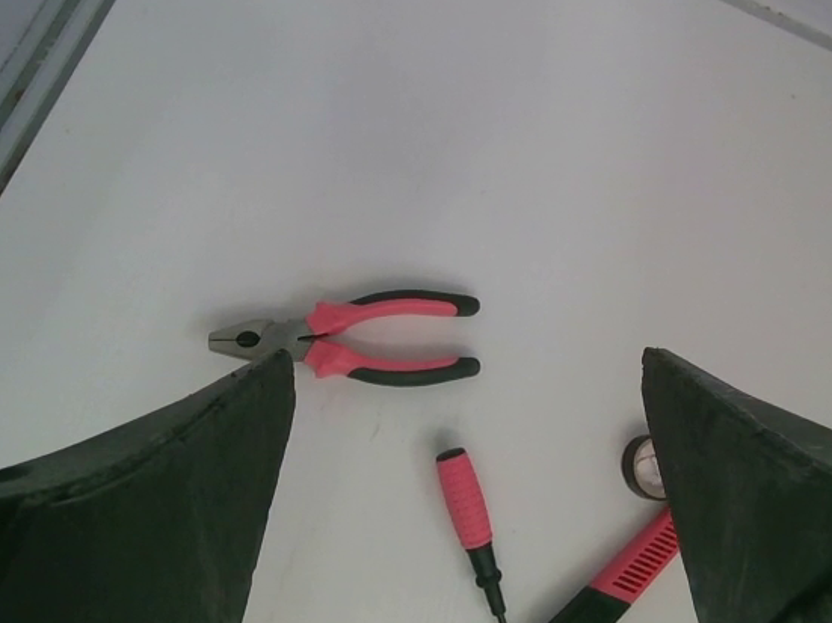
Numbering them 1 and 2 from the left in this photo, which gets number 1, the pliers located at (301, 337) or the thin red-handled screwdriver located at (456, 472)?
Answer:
the pliers
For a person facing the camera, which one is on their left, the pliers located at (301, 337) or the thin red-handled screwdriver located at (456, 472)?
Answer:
the thin red-handled screwdriver
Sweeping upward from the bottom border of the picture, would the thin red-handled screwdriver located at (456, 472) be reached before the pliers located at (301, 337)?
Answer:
yes
